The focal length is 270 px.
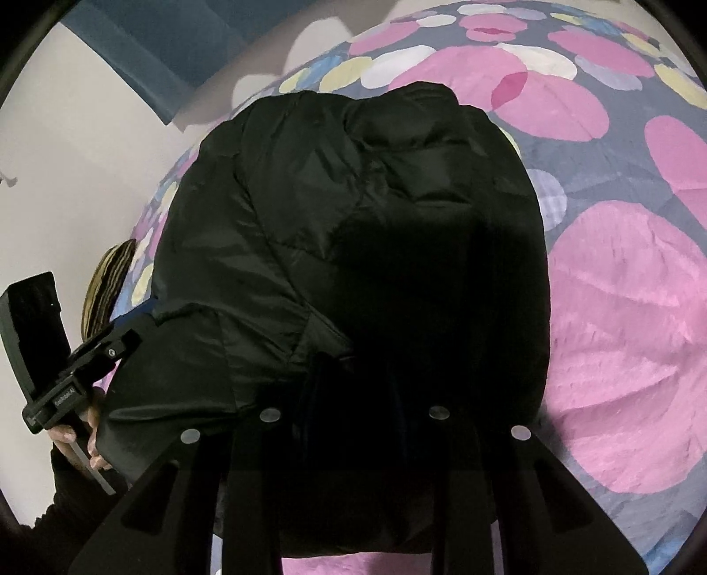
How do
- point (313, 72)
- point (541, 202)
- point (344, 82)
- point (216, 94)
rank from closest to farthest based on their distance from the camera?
point (541, 202) < point (344, 82) < point (313, 72) < point (216, 94)

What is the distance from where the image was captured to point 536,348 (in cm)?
9.1

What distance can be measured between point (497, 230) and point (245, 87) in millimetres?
877

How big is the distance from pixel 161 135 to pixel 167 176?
204 millimetres

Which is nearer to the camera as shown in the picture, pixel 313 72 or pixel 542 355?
pixel 542 355

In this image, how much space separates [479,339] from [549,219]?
0.084 metres

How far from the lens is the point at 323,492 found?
0.153 feet

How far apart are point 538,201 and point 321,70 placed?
0.471 m

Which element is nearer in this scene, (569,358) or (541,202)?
(569,358)

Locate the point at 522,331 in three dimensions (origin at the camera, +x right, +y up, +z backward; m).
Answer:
(0.067, -0.014, -0.095)

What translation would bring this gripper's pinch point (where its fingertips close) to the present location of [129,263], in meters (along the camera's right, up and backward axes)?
(-0.690, 0.137, -0.469)

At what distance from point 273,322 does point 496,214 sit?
0.119 meters

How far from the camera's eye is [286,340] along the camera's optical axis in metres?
0.128

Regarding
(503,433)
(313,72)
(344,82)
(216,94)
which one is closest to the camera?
(503,433)

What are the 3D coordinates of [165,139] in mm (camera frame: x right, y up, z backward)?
(-743, 604, -713)

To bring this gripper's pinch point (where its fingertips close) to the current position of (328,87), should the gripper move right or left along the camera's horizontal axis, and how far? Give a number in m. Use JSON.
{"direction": "left", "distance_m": 0.046}

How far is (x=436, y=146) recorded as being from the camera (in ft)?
0.405

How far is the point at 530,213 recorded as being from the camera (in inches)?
4.21

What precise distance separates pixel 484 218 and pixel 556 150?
0.100 metres

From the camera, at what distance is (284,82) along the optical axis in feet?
1.396

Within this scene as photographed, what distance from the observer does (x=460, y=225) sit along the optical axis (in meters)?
0.114

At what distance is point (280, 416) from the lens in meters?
0.072

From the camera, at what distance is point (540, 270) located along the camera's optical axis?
100mm

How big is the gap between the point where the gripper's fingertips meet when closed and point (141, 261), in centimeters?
64.7

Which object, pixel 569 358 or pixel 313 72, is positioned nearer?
pixel 569 358

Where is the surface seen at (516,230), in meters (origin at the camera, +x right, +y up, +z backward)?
(0.072, 0.030, -0.105)

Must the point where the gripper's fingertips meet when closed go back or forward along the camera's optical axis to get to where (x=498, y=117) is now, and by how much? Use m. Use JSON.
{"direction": "forward", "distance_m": 0.030}
